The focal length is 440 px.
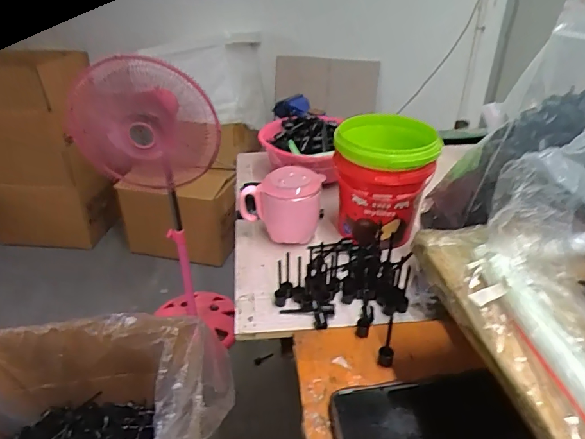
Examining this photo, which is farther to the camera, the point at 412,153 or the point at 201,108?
the point at 201,108

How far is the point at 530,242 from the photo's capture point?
302 millimetres

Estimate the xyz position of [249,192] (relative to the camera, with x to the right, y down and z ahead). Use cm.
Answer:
(-6.1, -3.9, 62.0)

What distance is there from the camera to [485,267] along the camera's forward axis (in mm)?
333

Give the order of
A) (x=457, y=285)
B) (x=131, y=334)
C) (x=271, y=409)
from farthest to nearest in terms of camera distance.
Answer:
(x=271, y=409) → (x=131, y=334) → (x=457, y=285)

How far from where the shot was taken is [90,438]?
0.867 metres

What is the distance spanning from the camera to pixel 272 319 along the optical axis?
0.501 m

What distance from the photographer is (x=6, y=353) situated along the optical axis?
0.857m

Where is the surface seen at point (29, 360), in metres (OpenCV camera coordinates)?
(-0.523, 0.280, 0.867)

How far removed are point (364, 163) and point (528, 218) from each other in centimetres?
25.4

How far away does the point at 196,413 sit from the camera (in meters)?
0.689

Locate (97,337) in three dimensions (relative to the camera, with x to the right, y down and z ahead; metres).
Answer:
(-0.377, 0.228, 0.845)

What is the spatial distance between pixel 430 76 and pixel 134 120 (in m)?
0.989

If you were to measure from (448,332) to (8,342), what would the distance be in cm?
81.8

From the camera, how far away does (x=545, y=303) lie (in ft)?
0.939

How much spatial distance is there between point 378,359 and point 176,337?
1.574 feet

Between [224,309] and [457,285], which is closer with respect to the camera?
[457,285]

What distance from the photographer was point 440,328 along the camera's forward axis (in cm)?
47.6

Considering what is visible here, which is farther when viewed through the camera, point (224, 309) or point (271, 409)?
point (224, 309)

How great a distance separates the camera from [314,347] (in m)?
0.458

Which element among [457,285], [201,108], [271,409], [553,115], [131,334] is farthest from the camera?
[271,409]

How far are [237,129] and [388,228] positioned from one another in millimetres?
1193

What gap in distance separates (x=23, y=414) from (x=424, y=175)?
2.947 feet
